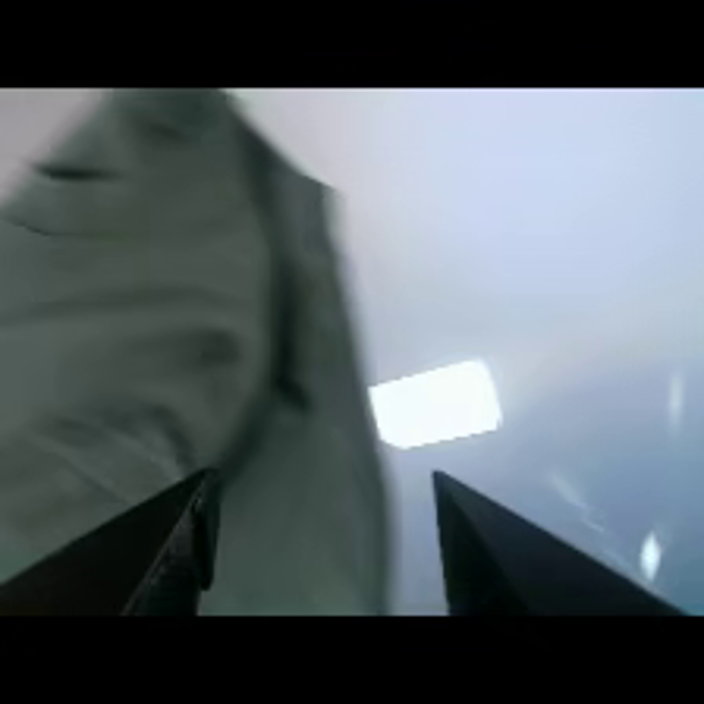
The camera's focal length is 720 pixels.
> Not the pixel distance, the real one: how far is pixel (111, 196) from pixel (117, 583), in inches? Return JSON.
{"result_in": 9.5}
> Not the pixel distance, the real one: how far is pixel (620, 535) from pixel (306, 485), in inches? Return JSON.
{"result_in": 5.0}
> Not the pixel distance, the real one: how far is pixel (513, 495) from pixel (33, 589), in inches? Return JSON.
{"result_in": 8.6}
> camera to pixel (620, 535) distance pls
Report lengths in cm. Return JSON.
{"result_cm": 27.6}
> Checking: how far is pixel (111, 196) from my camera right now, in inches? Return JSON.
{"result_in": 12.3}
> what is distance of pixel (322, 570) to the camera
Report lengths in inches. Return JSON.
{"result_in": 12.6}
